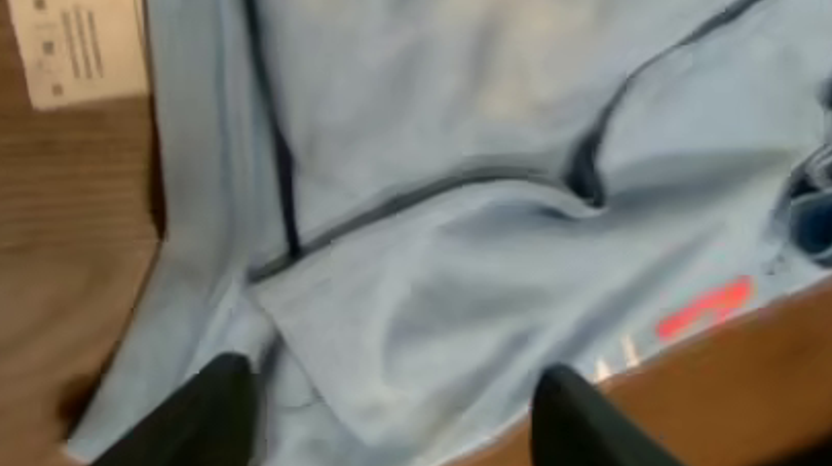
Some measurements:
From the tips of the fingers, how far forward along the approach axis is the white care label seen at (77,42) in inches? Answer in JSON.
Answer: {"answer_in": 2.2}
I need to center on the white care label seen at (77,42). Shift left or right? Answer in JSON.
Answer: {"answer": "left"}
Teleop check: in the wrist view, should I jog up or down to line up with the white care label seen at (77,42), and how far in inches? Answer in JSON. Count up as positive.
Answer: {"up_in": 1.3}
